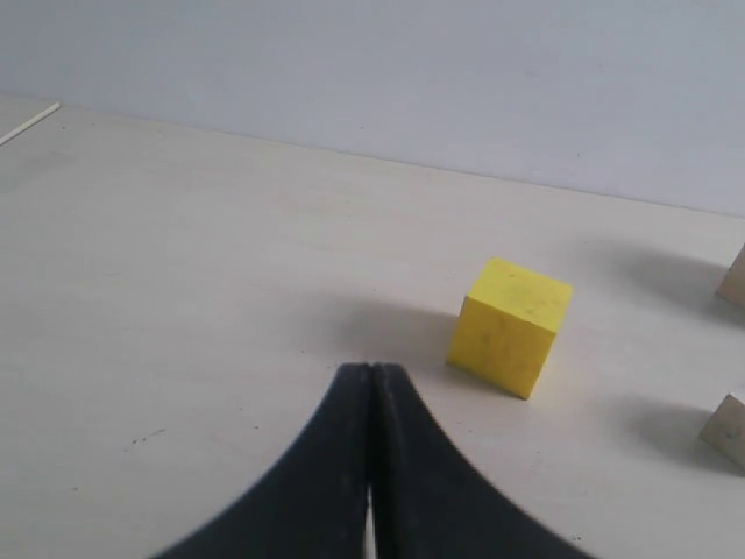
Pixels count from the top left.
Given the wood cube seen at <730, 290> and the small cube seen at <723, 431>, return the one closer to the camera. the small cube
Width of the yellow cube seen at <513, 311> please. about 58 mm
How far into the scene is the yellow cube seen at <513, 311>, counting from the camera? about 361 mm
